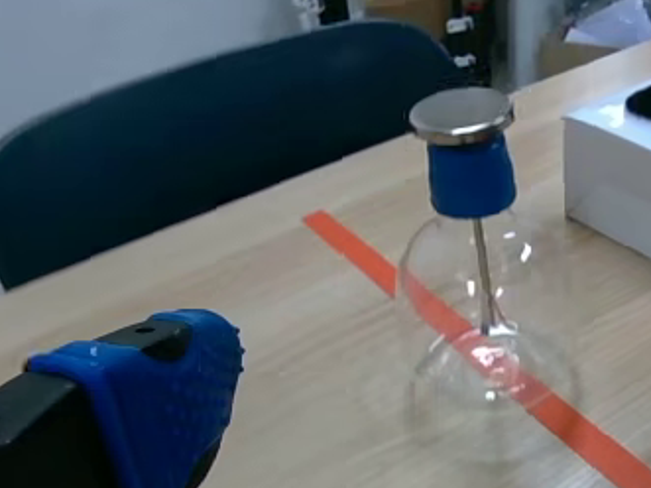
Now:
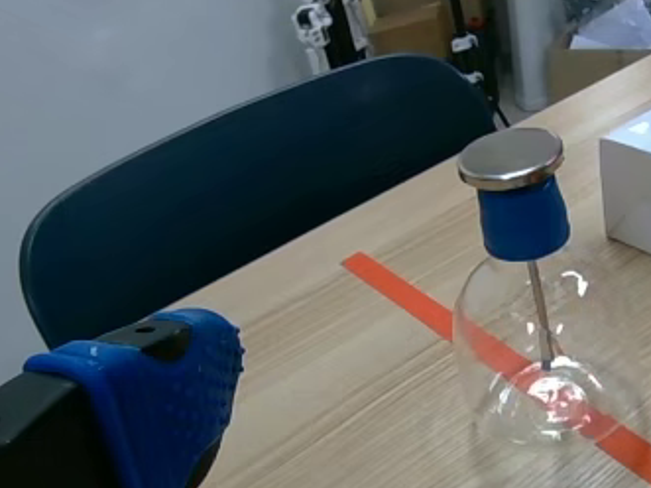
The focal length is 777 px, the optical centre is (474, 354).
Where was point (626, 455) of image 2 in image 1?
[555, 422]
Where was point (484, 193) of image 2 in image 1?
[434, 148]
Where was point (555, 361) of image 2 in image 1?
[497, 327]
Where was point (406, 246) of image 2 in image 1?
[367, 208]
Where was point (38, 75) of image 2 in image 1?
[21, 12]
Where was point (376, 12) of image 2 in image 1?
out of view
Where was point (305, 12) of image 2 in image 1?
out of view
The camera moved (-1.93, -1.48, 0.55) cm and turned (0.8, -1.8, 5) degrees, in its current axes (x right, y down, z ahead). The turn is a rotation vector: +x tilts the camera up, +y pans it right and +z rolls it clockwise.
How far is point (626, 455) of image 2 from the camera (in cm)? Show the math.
Same point in image 1: (555, 422)
Lens distortion: small
Corrected for the turn = (555, 422) rotated by (-0.8, 1.8, -5) degrees = (586, 425)
Disparity in x = 586 - 626 = -40 px
Pixels from centre = 586 - 474 = 112 px
Depth = (focal length · move right - pixels from centre · move ahead) / disparity = (777 · (-1.93) - 112 · 0.55) / (-40) = (-1499.61 - 61.6) / (-40) = -1561.21 / (-40) = 39.0 cm
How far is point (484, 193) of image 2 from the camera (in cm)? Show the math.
Same point in image 1: (434, 148)
Lens distortion: small
Corrected for the turn = (434, 148) rotated by (-0.8, 1.8, -5) degrees = (441, 163)
Disparity in x = 441 - 484 = -43 px
Pixels from centre = 441 - 474 = -33 px
Depth = (focal length · move right - pixels from centre · move ahead) / disparity = (777 · (-1.93) - (-33) · 0.55) / (-43) = (-1499.61 - (-18.15)) / (-43) = -1481.46 / (-43) = 34.5 cm
